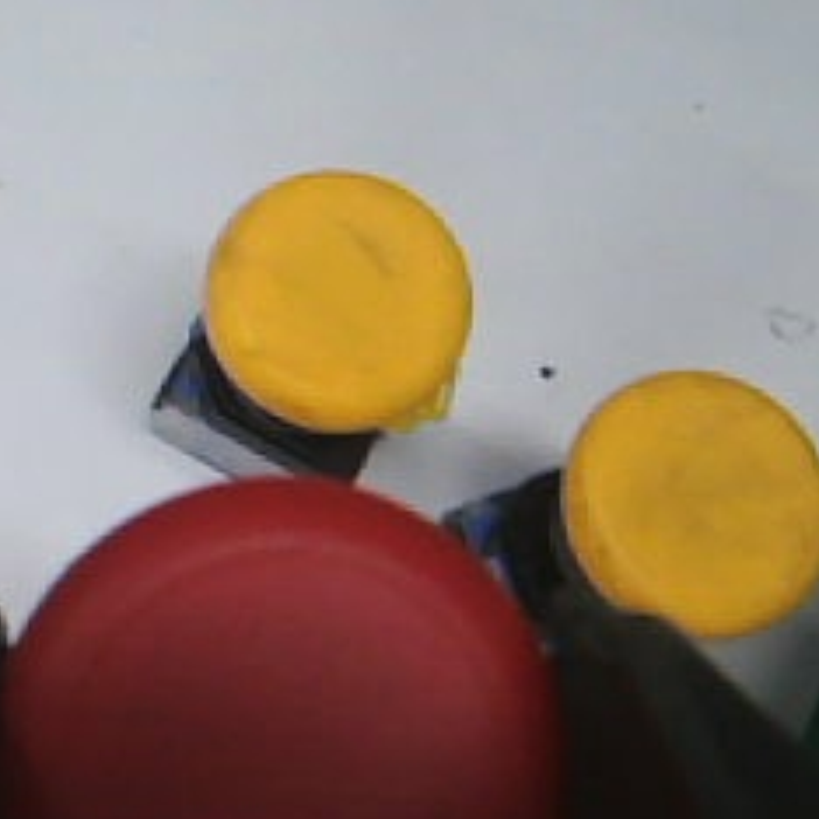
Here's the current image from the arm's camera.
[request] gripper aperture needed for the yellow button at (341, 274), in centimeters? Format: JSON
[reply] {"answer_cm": 3.7}
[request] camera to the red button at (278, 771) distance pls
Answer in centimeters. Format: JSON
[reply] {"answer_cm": 11.1}
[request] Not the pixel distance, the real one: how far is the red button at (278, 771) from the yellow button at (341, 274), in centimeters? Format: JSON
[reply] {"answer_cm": 13.3}
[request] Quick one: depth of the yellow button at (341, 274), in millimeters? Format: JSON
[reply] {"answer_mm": 239}
